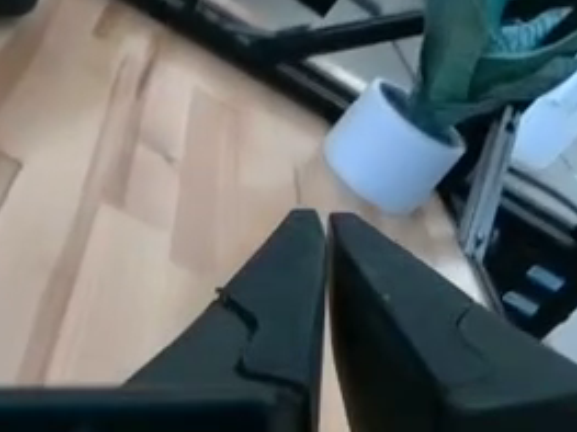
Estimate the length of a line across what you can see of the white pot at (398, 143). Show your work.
Real size: about 9.1 cm
Edges: (343, 115), (434, 183)
Size in the image = sqrt((434 - 343)^2 + (183 - 115)^2) = 114 px
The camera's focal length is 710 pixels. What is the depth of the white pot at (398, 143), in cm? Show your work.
Distance from the camera = focal length * real size / size in the image = 710 * 9.1 / 114 = 56.7 cm
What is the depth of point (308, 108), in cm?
65.8
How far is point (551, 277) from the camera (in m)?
0.729
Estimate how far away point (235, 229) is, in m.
0.428
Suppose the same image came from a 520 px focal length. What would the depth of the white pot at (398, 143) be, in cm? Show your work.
Distance from the camera = focal length * real size / size in the image = 520 * 9.1 / 114 = 41.5 cm
